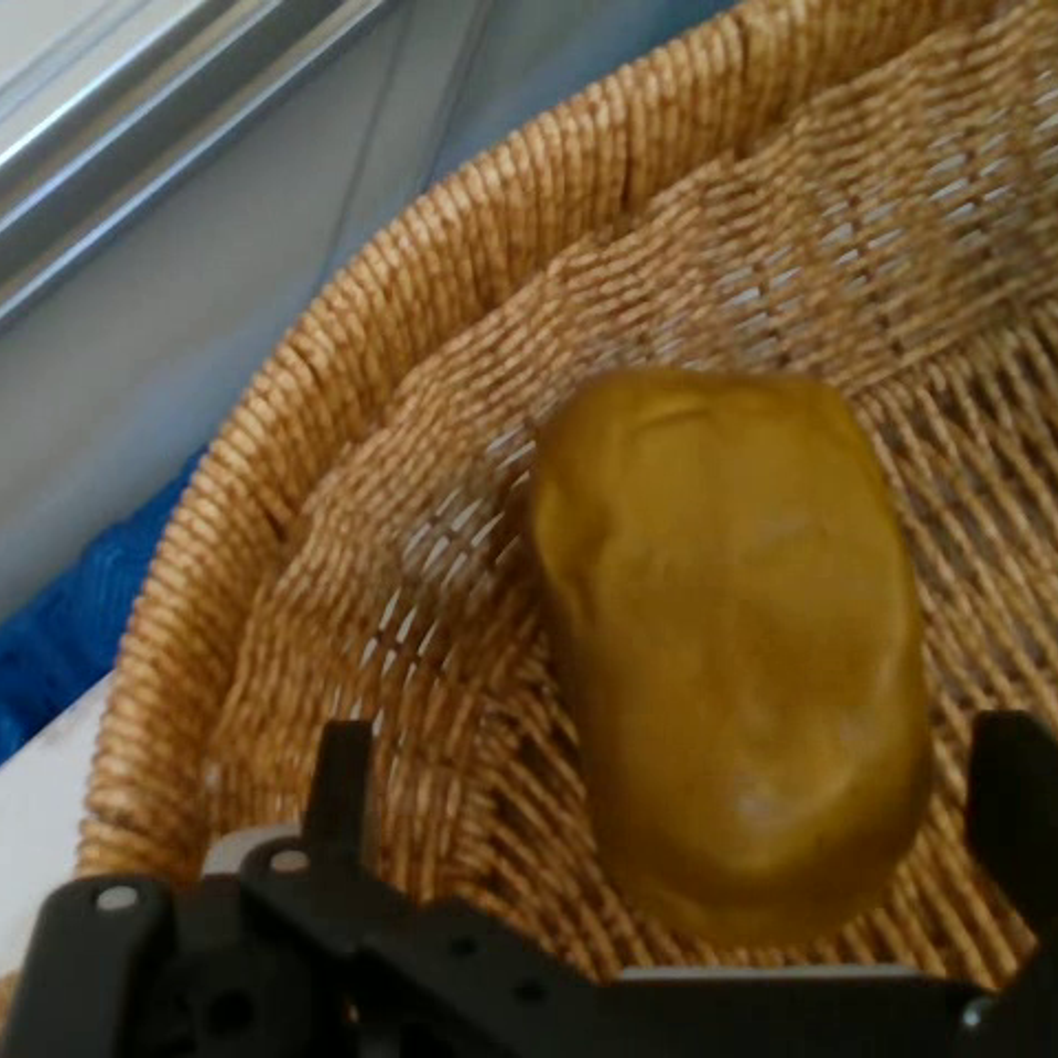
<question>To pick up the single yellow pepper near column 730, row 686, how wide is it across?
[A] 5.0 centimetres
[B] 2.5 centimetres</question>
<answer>[A] 5.0 centimetres</answer>
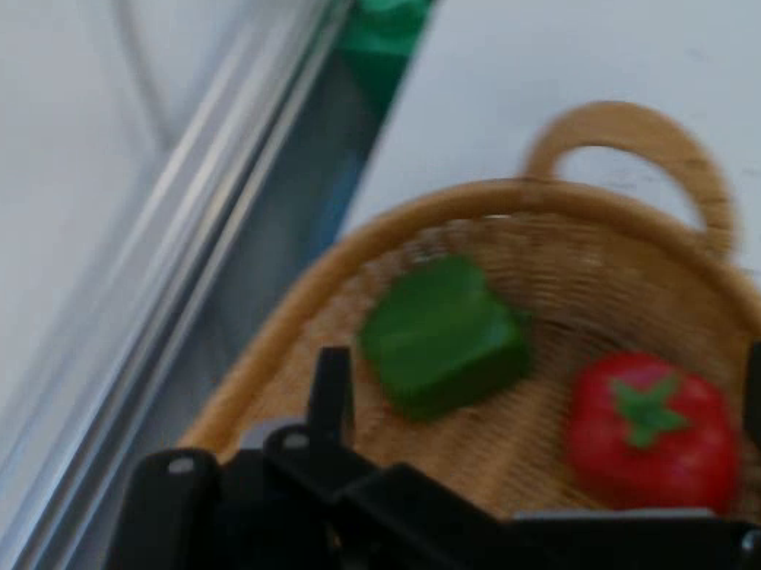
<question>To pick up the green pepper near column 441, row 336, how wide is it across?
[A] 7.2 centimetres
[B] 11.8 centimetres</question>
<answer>[A] 7.2 centimetres</answer>
